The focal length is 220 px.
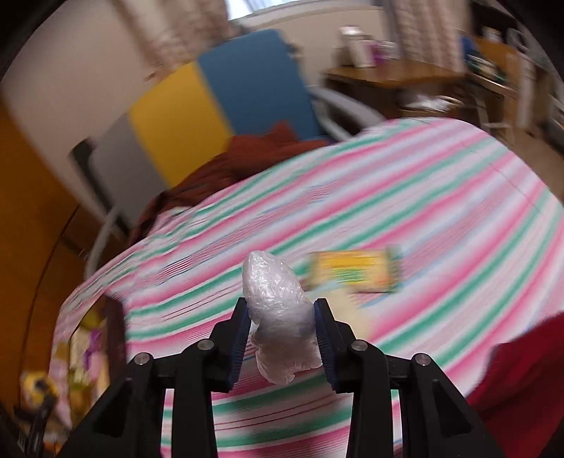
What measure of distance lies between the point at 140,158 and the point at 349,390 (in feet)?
3.675

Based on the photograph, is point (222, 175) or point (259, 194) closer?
point (259, 194)

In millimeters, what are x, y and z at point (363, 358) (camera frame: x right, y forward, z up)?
(30, 67, -40)

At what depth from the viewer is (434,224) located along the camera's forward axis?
0.232 metres

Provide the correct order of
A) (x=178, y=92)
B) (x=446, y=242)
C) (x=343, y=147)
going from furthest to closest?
1. (x=178, y=92)
2. (x=343, y=147)
3. (x=446, y=242)

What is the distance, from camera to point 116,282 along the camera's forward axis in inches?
17.18

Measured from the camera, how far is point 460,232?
209 mm

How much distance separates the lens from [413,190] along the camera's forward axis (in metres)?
0.273

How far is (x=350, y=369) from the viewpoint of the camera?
68 millimetres

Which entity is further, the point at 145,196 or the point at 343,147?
the point at 145,196

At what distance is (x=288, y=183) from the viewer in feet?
1.239

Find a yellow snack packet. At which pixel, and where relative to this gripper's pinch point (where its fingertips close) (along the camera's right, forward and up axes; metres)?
[356,273], offset (0.080, 0.094, 0.008)

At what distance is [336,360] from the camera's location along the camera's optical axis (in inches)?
2.84

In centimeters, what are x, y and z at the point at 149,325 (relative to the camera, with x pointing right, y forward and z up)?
(-22.5, 30.6, -13.4)

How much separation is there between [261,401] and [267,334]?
0.155 metres

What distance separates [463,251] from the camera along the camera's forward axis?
19.6 centimetres

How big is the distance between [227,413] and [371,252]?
0.251 metres

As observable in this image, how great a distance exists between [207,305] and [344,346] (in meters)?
0.259
